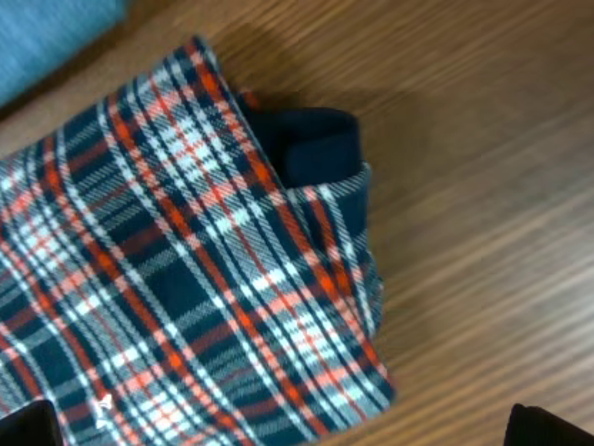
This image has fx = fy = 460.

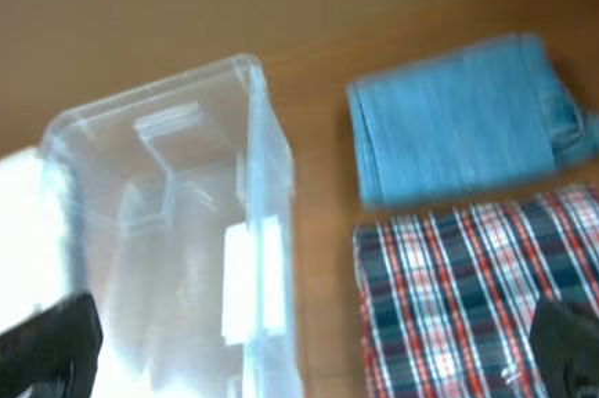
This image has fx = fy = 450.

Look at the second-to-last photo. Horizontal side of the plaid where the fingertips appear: right
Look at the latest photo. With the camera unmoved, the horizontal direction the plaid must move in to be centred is left.
